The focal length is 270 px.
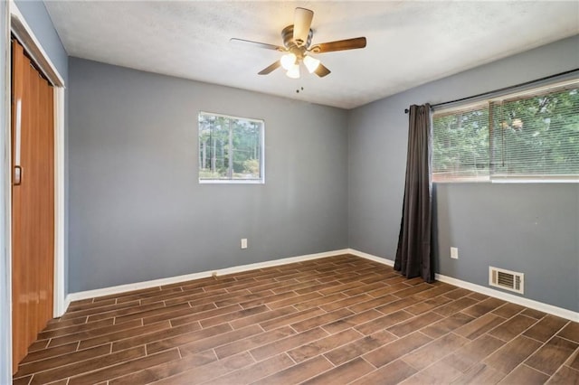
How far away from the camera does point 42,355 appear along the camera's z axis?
185 centimetres

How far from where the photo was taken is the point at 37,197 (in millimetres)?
2039

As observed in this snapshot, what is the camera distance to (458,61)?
2852mm

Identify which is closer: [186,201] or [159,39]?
[159,39]

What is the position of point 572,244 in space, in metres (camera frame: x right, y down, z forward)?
(2.45, 0.45, 2.38)

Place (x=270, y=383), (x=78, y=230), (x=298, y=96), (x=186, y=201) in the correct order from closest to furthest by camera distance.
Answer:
(x=270, y=383) < (x=78, y=230) < (x=186, y=201) < (x=298, y=96)

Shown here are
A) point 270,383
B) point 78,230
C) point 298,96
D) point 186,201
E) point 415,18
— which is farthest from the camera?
point 298,96

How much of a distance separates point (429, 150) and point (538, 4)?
164 cm

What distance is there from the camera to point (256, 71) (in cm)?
312

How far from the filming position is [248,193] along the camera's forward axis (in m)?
3.78

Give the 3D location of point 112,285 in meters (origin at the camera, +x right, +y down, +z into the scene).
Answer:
(-1.89, 0.99, 2.93)

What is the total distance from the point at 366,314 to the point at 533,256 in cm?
168

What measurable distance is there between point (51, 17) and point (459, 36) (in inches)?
130

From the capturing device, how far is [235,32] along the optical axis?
7.54 ft

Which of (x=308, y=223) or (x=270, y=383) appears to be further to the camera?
(x=308, y=223)

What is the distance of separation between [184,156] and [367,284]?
2.66 meters

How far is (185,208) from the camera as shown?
10.9 feet

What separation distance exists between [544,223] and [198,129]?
12.2 feet

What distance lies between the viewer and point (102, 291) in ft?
9.44

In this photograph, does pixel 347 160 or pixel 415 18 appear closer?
pixel 415 18

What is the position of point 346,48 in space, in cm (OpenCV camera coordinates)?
(42, -108, 206)

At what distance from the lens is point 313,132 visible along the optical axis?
4.34 meters

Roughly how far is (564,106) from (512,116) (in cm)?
38
